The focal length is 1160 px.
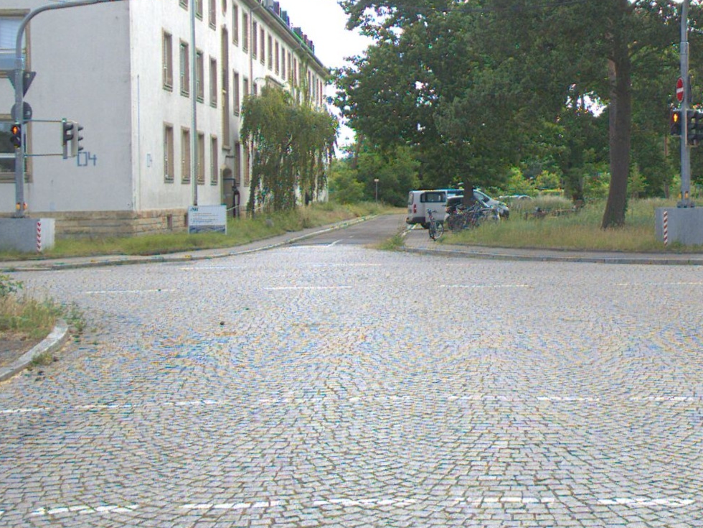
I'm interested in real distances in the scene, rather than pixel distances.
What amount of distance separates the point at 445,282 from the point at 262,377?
34.1 ft

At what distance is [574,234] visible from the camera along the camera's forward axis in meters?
31.9

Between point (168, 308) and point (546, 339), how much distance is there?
6.64 metres

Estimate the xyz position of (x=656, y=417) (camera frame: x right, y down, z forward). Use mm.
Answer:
(2104, 1016, 7910)

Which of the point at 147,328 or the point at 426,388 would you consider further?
the point at 147,328

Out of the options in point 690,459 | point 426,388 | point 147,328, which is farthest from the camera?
point 147,328

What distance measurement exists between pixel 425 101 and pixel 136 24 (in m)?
12.5

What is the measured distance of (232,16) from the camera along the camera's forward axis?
5980cm

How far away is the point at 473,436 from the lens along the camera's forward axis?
24.3 ft

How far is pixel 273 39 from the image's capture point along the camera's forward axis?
74.2 metres

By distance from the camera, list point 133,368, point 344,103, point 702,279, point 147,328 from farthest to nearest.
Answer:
point 344,103 > point 702,279 > point 147,328 > point 133,368

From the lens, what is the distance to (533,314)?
1476cm

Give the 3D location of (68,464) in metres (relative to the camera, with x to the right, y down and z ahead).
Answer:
(-1.67, 1.13, 7.24)

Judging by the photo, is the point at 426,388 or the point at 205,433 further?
the point at 426,388

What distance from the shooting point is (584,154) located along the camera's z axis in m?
67.6

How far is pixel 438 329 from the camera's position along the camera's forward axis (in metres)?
13.2

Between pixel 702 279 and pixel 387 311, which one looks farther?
pixel 702 279

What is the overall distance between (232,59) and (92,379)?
51.1m

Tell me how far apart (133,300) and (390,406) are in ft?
34.3

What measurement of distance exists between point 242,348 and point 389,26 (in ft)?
136

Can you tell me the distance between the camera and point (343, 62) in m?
50.1

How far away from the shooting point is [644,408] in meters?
8.16

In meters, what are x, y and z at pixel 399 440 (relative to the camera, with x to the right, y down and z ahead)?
(0.31, 1.07, 7.49)
